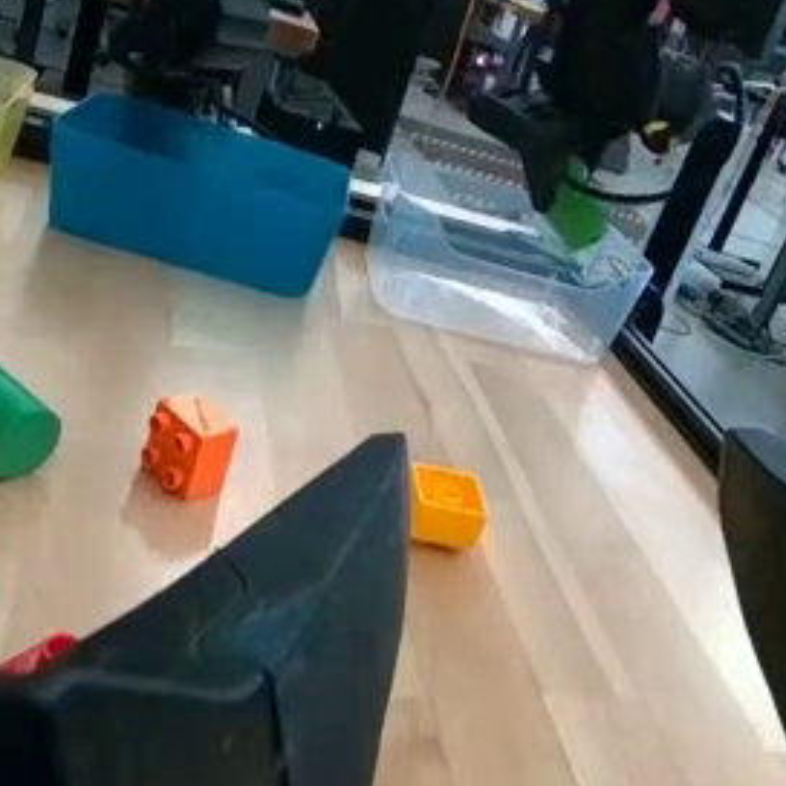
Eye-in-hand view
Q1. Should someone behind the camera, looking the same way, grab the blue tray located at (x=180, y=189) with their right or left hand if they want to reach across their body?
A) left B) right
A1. B

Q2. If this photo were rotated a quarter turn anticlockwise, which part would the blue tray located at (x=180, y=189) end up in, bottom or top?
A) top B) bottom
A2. B

